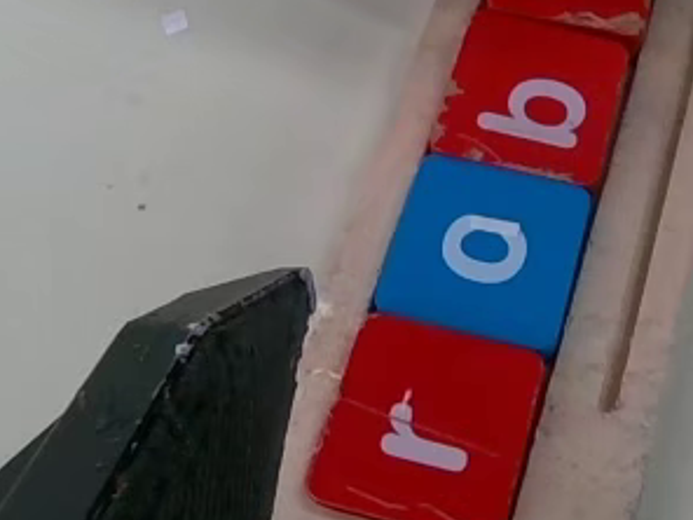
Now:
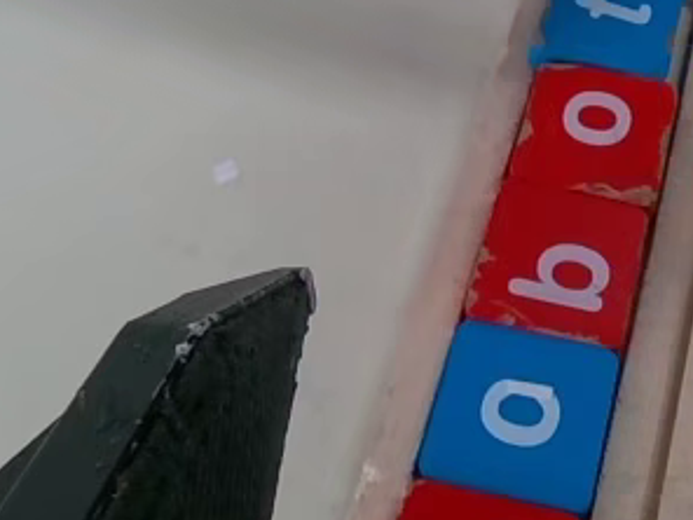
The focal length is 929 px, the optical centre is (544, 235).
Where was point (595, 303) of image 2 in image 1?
[569, 139]
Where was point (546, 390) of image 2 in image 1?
[512, 226]
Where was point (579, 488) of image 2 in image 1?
[544, 327]
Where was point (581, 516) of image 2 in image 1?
[545, 356]
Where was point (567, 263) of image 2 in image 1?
[541, 98]
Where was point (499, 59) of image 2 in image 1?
out of view
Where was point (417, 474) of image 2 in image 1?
[373, 309]
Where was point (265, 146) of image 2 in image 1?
out of view
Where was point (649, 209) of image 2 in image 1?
[632, 44]
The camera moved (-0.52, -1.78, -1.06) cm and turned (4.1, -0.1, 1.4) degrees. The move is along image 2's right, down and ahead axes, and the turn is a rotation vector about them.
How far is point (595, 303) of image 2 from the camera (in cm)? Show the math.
Same point in image 1: (569, 139)
Lens distortion: small
Corrected for the turn = (569, 139) rotated by (-4.1, 0.1, -1.4) degrees = (569, 205)
Shift in y = 205 - 303 = -98 px
Pixels from centre = 205 - 235 = -30 px
Depth = (focal length * move down - pixels from centre * move ahead) / shift = (929 * (-1.78) - (-30) * (-1.06)) / (-98) = (-1653.62 - 31.8) / (-98) = -1685.42 / (-98) = 17.2 cm
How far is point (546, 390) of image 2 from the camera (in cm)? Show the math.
Same point in image 1: (512, 226)
Lens distortion: small
Corrected for the turn = (512, 226) rotated by (-4.1, 0.1, -1.4) degrees = (514, 293)
Shift in y = 293 - 390 = -97 px
Pixels from centre = 293 - 235 = 58 px
Depth = (focal length * move down - pixels from centre * move ahead) / shift = (929 * (-1.78) - 58 * (-1.06)) / (-97) = (-1653.62 - (-61.48)) / (-97) = -1592.14 / (-97) = 16.4 cm
